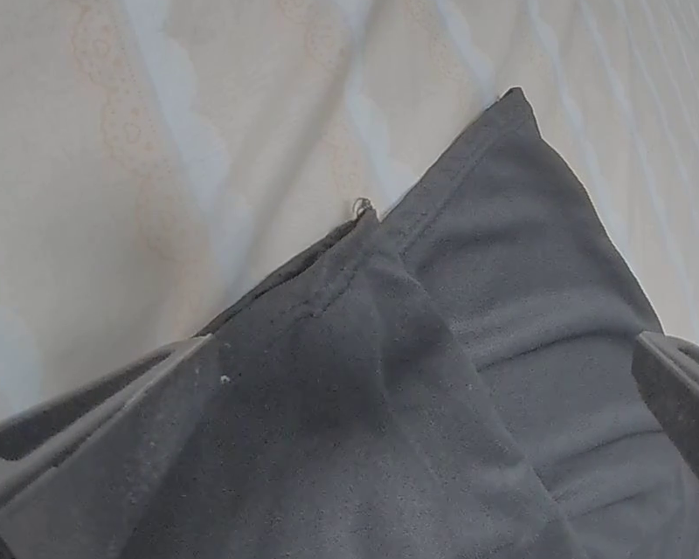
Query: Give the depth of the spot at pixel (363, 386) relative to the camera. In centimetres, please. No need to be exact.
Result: about 16 cm
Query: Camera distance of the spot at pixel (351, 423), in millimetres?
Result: about 163 mm
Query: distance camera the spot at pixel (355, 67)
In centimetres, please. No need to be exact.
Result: about 17 cm
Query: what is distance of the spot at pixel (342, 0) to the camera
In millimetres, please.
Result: about 164 mm
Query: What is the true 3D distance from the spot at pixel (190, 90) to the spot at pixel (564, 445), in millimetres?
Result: about 247 mm
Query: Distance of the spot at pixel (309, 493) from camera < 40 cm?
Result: yep
